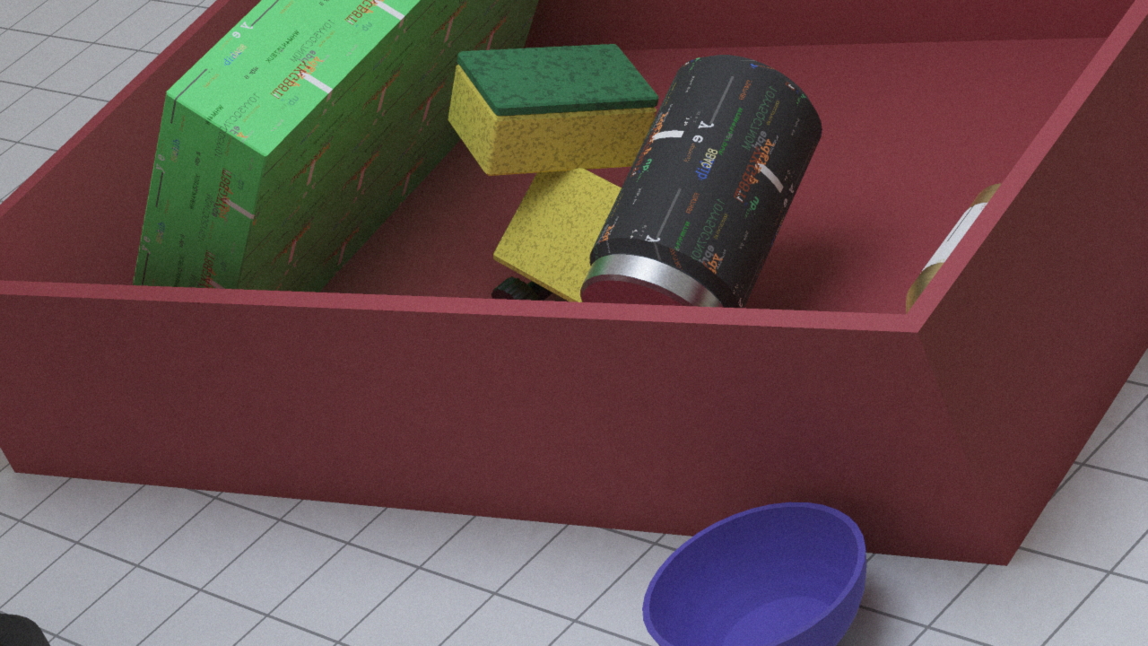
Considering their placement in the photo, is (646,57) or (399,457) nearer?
(399,457)

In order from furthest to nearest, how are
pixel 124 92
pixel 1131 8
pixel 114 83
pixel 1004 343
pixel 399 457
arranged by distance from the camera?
pixel 114 83 → pixel 124 92 → pixel 399 457 → pixel 1131 8 → pixel 1004 343

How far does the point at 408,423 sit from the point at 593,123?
0.184 m

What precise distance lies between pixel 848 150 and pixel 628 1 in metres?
0.216

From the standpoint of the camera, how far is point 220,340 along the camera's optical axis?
146.0cm

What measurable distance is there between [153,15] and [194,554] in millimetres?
668

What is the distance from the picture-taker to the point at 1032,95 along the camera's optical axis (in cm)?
156.1

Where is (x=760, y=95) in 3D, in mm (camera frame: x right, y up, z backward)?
(85, 104, -1421)

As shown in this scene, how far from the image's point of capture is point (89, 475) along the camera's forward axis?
5.248 ft

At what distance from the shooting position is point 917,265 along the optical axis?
1471 millimetres

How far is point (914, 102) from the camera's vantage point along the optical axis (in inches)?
62.98

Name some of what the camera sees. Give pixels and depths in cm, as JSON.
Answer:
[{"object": "jar", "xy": [706, 188], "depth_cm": 139.7}]

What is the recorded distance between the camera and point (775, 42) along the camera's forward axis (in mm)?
1706

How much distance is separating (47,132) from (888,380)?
35.36 inches

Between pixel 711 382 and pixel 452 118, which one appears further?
pixel 452 118

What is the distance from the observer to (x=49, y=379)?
5.122ft

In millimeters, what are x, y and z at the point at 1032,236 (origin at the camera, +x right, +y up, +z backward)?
(188, 35, -1272)

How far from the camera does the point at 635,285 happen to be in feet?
4.532
